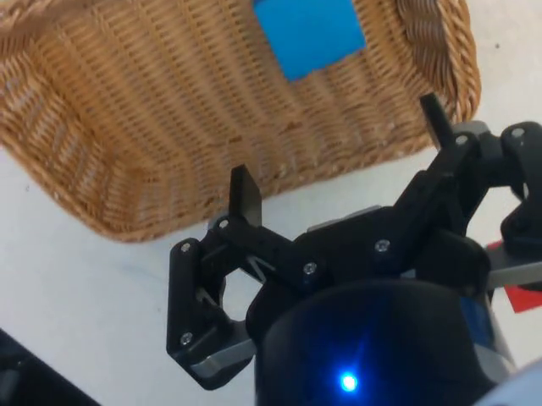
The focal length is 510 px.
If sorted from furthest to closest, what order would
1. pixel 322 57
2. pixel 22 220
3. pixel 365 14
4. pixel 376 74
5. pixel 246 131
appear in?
pixel 22 220, pixel 246 131, pixel 376 74, pixel 365 14, pixel 322 57

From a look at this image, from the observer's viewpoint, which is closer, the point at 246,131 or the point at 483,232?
the point at 246,131

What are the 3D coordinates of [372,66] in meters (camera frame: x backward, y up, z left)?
(-0.359, 0.101, -0.069)

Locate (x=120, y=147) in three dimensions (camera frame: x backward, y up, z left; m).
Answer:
(-0.398, 0.050, 0.117)

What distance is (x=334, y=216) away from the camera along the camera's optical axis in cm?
46.2

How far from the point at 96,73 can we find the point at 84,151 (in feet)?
0.199

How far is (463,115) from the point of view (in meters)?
0.327

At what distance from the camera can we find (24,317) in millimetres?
561

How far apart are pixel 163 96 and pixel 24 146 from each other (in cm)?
9.8

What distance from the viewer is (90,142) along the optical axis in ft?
1.277

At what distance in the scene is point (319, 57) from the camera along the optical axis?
29.4cm

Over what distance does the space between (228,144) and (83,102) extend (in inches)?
4.23

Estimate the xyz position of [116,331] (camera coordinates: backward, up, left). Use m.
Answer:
(-0.575, -0.133, 0.173)

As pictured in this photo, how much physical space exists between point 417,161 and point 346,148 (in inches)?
3.71

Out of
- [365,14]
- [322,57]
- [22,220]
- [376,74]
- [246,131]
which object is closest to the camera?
[322,57]

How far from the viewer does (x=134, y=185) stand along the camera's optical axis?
0.413 m

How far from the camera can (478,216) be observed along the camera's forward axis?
46.2 cm

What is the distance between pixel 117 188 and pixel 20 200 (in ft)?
0.361

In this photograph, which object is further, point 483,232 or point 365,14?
point 483,232

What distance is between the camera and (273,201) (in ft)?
1.484

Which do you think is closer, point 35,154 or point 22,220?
point 35,154

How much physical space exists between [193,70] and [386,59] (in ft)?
0.437

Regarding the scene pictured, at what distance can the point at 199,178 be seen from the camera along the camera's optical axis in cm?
39.6
